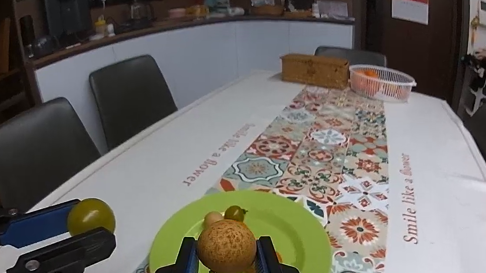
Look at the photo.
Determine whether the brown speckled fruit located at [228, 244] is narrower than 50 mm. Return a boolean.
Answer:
true
